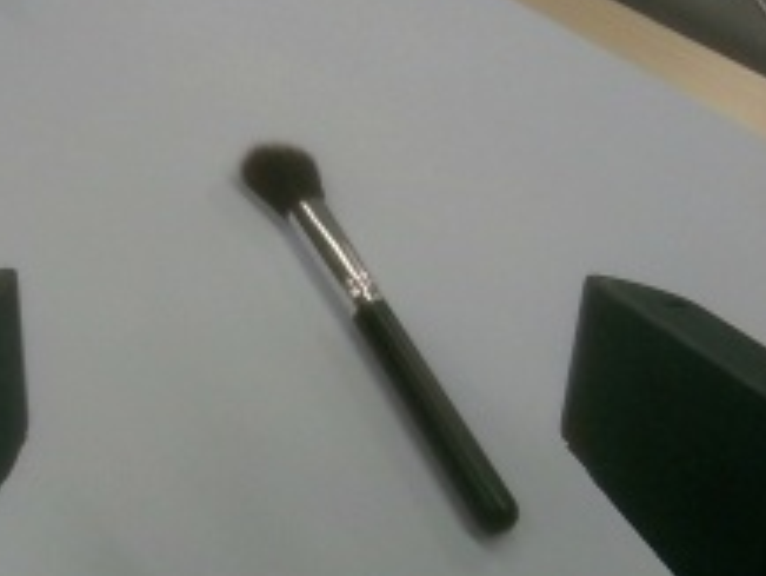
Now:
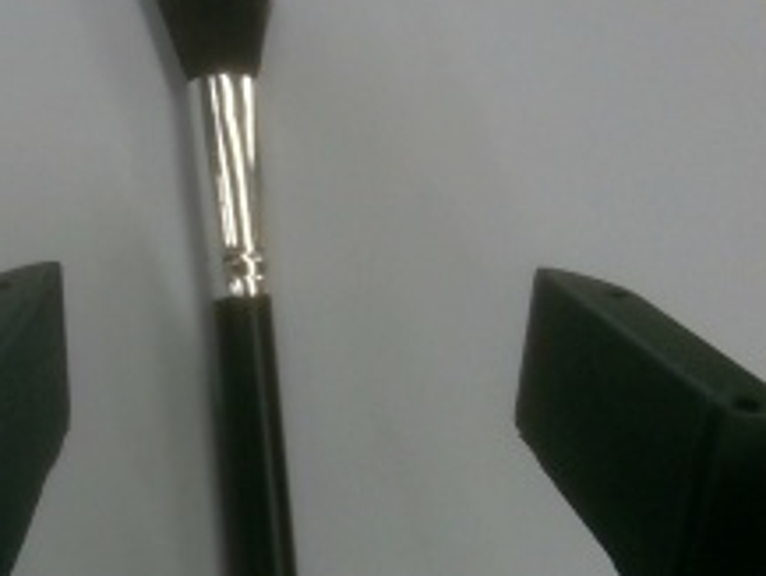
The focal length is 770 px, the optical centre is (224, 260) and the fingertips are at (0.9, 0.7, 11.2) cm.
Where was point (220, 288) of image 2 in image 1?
[351, 308]
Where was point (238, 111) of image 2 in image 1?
[319, 216]
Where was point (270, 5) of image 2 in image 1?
[316, 163]
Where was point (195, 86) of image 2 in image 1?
[291, 218]
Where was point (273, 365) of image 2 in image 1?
[407, 339]
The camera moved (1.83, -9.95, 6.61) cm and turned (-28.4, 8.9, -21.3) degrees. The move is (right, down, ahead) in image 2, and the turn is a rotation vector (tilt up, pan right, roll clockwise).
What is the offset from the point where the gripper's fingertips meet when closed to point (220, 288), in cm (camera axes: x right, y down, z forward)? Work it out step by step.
Same point in image 1: (351, 308)
Lens distortion: small
Without the rotation = (351, 308) rotated by (28.4, -8.9, 21.3) degrees = (283, -60)
Parallax in y = -60 - 288 = -348 px
Pixels from centre = -60 - 260 = -320 px
Depth = (focal length * move down - pixels from centre * move ahead) / parallax = (770 * (-9.95) - (-320) * 6.61) / (-348) = (-7661.5 - (-2115.2)) / (-348) = -5546.3 / (-348) = 15.9 cm
Right of the camera = (x - centre x) * depth / focal length = (220 - 224) * 15.9 / 770 = -0.1 cm
Down from the camera = (y - centre y) * depth / focal length = (288 - 260) * 15.9 / 770 = 0.6 cm
From the fingertips = (right, down, depth) - fingertips = (-0.1, 0.6, 15.9) - (0.9, 0.7, 11.2) = (-1.0, -0.1, 4.7) cm
Would closing now pinch that exact spot? no
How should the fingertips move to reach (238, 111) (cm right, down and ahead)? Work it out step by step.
Same point in image 1: (319, 216)
Lens distortion: small
Without the rotation = (319, 216) rotated by (28.4, -8.9, 21.3) degrees = (294, -180)
Parallax in y = -180 - 111 = -291 px
Pixels from centre = -180 - 260 = -440 px
Depth = (focal length * move down - pixels from centre * move ahead) / parallax = (770 * (-9.95) - (-440) * 6.61) / (-291) = (-7661.5 - (-2908.4)) / (-291) = -4753.1 / (-291) = 16.3 cm
Right of the camera = (x - centre x) * depth / focal length = (238 - 224) * 16.3 / 770 = 0.3 cm
Down from the camera = (y - centre y) * depth / focal length = (111 - 260) * 16.3 / 770 = -3.2 cm
From the fingertips = (right, down, depth) - fingertips = (0.3, -3.2, 16.3) - (0.9, 0.7, 11.2) = (-0.6, -3.9, 5.1) cm
Would closing now pinch that exact spot? no
